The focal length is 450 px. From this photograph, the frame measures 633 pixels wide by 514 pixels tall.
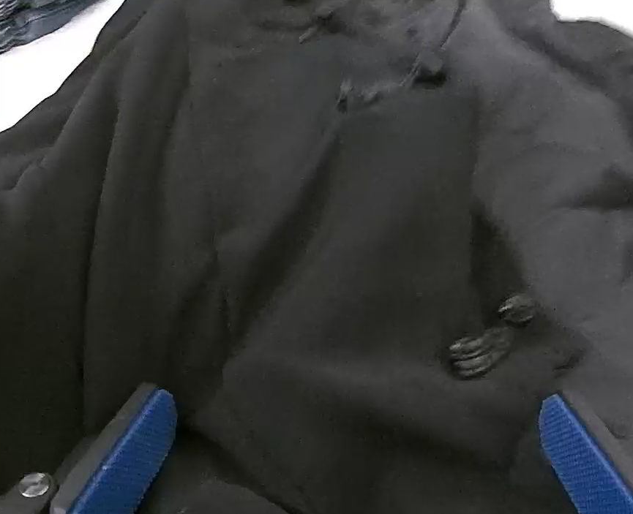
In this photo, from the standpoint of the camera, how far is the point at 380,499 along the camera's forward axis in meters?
0.096

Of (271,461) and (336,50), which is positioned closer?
(271,461)

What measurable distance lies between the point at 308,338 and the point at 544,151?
5.39 inches

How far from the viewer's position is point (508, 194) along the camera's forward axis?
159mm

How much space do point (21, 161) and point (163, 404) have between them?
0.100 meters

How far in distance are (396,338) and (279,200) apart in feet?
0.175

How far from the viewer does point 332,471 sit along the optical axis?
0.098m

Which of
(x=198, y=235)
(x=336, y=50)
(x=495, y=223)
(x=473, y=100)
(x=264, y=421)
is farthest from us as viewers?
(x=336, y=50)

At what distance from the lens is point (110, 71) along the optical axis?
0.168 meters

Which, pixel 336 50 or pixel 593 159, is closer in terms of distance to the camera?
pixel 593 159

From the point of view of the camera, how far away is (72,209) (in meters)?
0.120

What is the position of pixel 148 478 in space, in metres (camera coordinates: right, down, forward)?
(-0.039, 0.050, 0.088)

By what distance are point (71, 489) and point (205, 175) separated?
10.3cm

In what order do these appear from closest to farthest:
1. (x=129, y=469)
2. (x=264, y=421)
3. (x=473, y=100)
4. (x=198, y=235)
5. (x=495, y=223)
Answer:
(x=129, y=469) → (x=264, y=421) → (x=198, y=235) → (x=495, y=223) → (x=473, y=100)

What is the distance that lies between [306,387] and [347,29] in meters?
0.224

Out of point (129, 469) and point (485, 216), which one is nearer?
point (129, 469)

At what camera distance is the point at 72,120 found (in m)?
0.140

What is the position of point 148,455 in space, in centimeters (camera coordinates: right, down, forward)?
(-3.9, 4.5, 9.0)

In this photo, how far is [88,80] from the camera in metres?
0.195

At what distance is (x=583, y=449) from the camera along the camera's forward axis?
0.077 m

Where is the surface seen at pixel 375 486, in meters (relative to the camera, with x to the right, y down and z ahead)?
(0.014, 0.056, 0.098)

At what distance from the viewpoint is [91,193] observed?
127 millimetres

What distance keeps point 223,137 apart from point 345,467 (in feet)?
0.378
